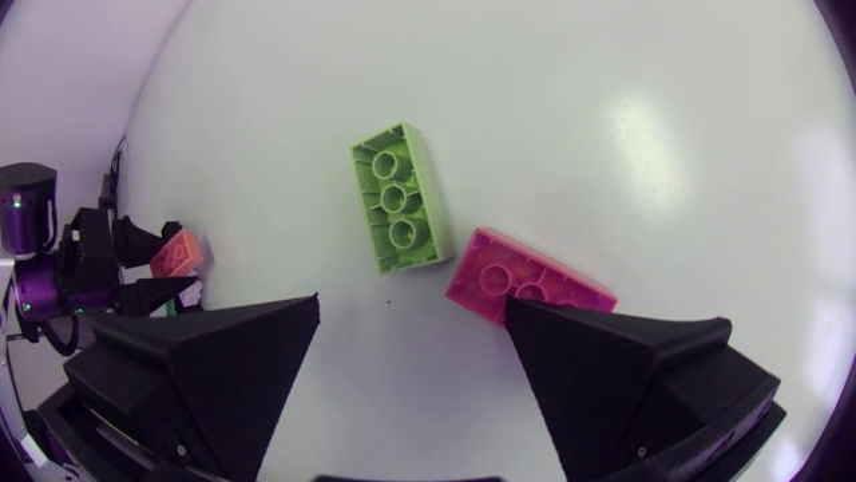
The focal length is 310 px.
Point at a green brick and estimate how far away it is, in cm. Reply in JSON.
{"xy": [403, 208], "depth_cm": 13.1}
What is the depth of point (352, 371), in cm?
17.6
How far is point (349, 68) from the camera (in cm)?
16.8
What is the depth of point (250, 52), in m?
0.221
